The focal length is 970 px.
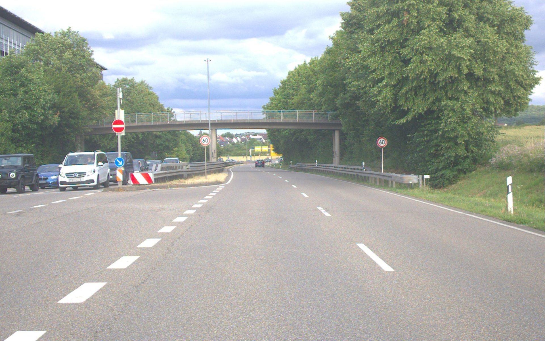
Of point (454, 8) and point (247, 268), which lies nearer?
point (247, 268)

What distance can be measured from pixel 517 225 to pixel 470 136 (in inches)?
995

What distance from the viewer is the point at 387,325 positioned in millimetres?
8807

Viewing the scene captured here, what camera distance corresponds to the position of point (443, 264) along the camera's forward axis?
14.0 metres

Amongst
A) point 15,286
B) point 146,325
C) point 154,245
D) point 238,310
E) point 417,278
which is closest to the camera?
point 146,325

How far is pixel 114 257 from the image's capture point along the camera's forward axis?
14.6 metres

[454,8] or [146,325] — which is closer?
[146,325]

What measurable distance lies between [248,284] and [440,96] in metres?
36.7

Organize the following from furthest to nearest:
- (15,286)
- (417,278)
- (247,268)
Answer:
1. (247,268)
2. (417,278)
3. (15,286)

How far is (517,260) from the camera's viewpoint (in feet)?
47.2

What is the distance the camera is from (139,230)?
20032 millimetres

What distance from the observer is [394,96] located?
4687 cm

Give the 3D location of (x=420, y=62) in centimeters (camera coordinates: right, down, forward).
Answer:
(713, -495, 4640)

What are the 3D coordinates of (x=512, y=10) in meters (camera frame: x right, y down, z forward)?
(11.89, -7.63, 47.79)

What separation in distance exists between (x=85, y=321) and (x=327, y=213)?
1695cm

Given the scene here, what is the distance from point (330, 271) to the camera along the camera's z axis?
42.1 ft

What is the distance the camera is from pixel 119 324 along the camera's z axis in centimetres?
882

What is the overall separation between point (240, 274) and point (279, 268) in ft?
2.72

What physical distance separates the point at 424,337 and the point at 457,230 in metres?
12.1

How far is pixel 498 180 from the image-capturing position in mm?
41663

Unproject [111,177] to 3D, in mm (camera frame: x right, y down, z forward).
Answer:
(-8044, 507, 49310)

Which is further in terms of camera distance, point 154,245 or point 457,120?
point 457,120

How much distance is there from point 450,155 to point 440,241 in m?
31.6
